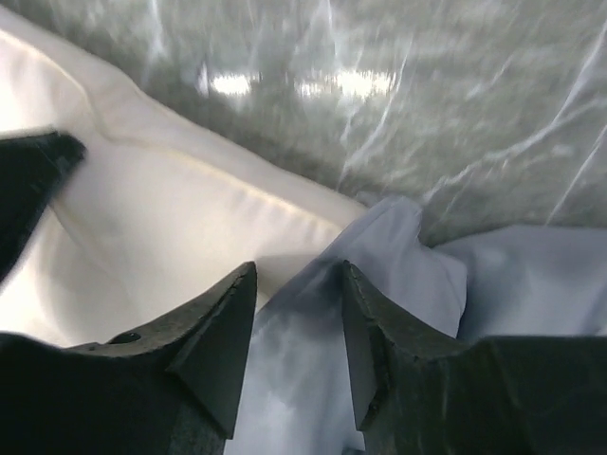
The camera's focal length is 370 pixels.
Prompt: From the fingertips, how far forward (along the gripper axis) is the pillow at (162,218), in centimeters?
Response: 3.4

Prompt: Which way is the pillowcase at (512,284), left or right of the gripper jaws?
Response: right

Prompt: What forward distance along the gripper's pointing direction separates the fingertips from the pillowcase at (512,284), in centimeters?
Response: 1.1

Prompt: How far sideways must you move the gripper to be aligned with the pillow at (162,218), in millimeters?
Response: left: 66

